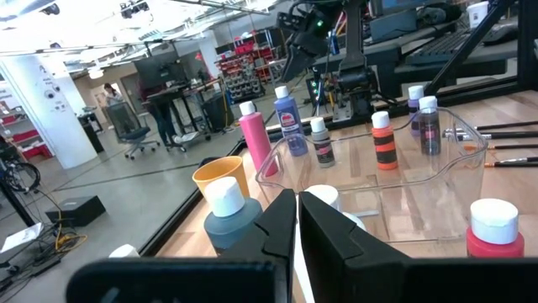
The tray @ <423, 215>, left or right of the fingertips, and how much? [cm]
Right: 14.5 cm.
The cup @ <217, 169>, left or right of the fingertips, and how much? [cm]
Left: 10.1 cm.
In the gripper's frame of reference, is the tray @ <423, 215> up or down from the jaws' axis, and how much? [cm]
Down: 9.8 cm.
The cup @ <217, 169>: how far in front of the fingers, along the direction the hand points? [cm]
31.9 cm.
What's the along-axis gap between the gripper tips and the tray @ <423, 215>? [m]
0.143 m.
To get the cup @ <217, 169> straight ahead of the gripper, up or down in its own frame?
Down.
